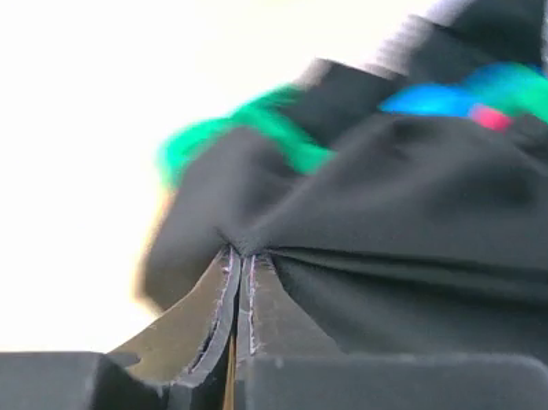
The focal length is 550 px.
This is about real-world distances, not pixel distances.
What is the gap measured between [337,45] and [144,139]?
0.641 feet

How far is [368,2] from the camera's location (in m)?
0.487

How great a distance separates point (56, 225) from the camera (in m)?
0.500

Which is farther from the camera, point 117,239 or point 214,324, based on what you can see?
point 117,239

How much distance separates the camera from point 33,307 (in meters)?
0.493

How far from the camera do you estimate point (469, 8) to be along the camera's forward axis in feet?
1.306

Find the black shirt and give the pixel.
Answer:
[441,224]

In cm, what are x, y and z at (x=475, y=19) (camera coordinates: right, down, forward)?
(14.9, -13.7, 39.6)

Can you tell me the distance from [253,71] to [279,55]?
0.092 feet

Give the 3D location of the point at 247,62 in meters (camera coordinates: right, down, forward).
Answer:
(-0.024, -0.132, 0.496)

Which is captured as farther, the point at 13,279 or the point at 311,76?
the point at 13,279

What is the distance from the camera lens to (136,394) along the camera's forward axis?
4.2 centimetres

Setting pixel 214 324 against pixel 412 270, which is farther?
pixel 412 270

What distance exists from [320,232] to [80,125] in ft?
1.363

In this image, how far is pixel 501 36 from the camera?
1.279ft

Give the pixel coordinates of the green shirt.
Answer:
(234,121)

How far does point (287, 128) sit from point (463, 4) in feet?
0.555

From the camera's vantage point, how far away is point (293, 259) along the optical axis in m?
0.151

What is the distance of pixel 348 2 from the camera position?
0.490 meters
